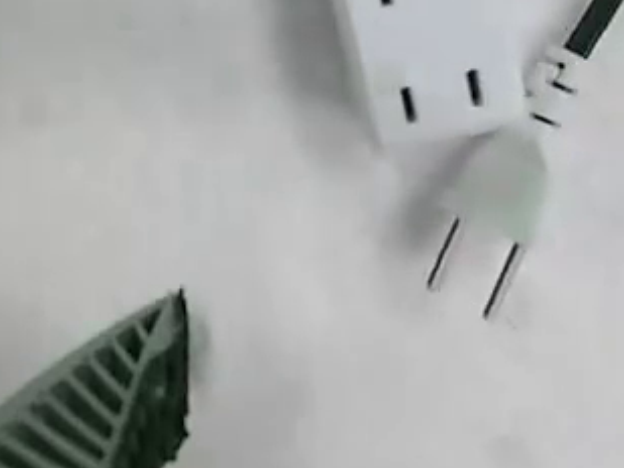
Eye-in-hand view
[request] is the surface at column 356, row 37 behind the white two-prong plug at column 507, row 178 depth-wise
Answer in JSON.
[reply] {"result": false}
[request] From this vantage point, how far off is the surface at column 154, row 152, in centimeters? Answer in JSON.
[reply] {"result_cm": 20}
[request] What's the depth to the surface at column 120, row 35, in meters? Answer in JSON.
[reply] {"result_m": 0.19}
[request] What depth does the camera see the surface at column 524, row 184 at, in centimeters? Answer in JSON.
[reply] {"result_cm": 20}
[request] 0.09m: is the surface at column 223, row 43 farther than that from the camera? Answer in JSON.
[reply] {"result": true}
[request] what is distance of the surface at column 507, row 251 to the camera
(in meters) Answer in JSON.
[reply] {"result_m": 0.21}
